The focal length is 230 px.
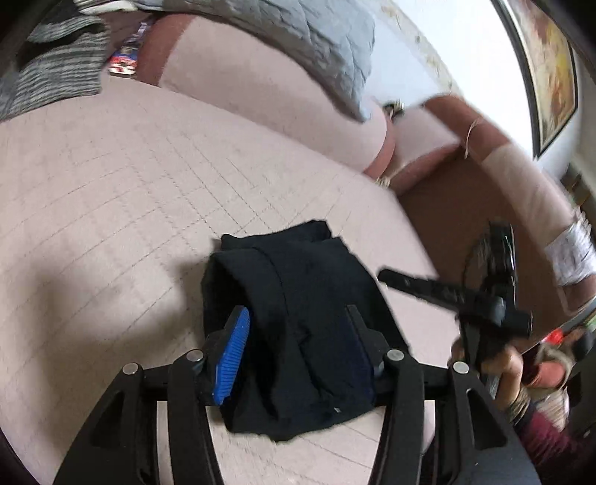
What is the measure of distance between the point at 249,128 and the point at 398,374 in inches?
18.00

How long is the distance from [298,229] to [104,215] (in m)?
0.223

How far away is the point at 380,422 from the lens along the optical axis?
195 mm

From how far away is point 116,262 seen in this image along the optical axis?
0.458ft

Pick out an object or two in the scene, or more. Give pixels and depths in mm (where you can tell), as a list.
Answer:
- dark pants [298,328]
- pink quilted sofa seat [112,186]: 165 mm

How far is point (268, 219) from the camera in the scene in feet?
0.916

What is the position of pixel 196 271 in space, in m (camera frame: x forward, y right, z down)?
(0.185, -0.086, 0.017)

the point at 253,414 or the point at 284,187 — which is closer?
the point at 253,414

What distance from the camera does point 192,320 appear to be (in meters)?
0.159

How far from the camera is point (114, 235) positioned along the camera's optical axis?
0.148 m

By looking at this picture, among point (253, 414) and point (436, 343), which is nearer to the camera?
point (253, 414)

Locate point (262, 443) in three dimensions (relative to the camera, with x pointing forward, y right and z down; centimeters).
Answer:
(12.6, -2.5, 14.4)

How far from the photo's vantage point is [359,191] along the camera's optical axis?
0.537m

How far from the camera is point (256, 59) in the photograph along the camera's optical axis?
0.360m

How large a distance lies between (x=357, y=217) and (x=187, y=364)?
0.417 m

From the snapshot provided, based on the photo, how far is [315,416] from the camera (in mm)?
132

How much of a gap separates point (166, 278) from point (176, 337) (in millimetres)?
49

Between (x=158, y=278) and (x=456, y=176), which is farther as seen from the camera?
(x=456, y=176)
